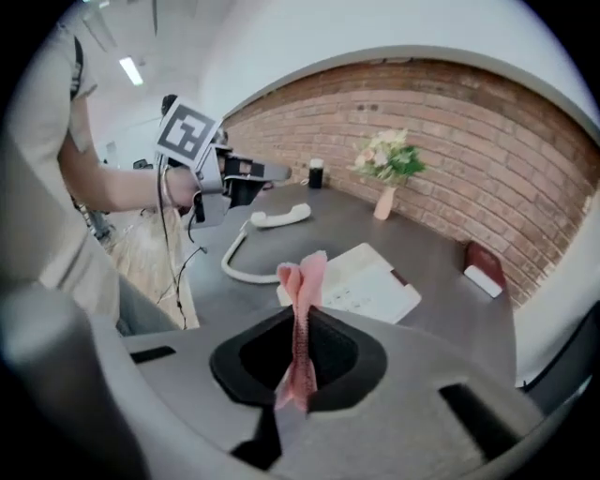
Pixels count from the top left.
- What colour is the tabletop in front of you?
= The tabletop is dark grey.
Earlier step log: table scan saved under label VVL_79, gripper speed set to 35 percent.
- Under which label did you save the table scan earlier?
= Label VVL_79
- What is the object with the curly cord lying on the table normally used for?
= It is a telephone handset, used for talking and listening during phone calls.
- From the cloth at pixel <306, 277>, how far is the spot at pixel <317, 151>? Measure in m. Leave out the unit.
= 0.920
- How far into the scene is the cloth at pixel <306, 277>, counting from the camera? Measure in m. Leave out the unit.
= 0.110
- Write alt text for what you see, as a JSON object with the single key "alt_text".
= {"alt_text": "Wrist-camera view of a gripper over a dark table by a brick wall, with a person holding another gripper device at the left."}
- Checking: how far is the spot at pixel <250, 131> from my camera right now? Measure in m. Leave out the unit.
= 1.332
